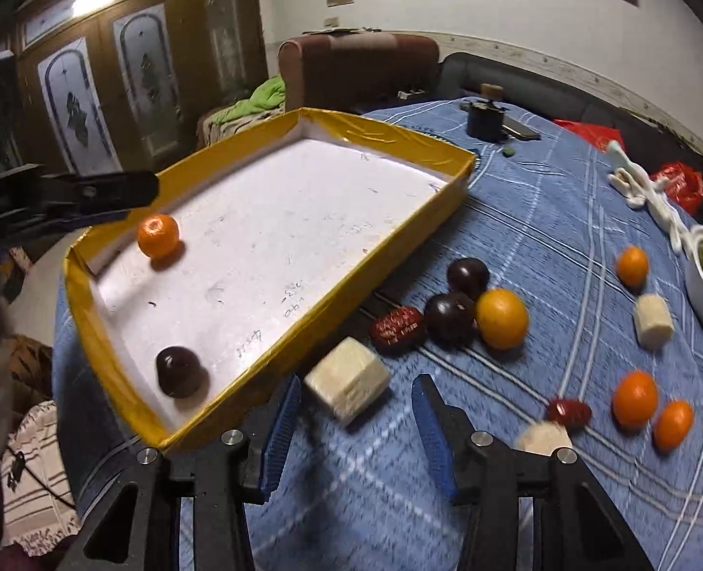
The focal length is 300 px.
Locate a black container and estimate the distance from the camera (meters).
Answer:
(487, 119), 0.359 meters

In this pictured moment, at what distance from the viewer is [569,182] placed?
29.6 cm

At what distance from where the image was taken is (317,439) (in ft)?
0.406

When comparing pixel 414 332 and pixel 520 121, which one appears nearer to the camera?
pixel 414 332

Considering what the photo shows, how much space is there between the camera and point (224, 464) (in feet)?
0.203

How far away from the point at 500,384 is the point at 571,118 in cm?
141.8

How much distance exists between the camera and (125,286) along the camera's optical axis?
19.1 cm

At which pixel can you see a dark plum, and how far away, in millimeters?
(180, 372), 128 millimeters

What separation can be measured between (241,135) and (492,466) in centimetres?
35.1

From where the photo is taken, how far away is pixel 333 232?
221 millimetres

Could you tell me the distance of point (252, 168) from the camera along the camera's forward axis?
0.982ft

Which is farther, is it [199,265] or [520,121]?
[520,121]

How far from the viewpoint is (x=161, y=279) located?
0.194 meters

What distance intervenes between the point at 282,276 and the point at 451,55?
1.742 meters

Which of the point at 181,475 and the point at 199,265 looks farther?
the point at 199,265

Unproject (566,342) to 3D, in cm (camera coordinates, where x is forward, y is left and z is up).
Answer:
(15.2, -13.7, -3.5)

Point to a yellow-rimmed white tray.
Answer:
[398, 221]

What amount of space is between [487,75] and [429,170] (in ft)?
4.544

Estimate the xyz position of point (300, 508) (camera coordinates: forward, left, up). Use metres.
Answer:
(0.101, 0.022, -0.096)

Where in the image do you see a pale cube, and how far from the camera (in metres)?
(348, 379), 0.121 metres

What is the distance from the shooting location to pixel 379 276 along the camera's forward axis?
0.554 feet
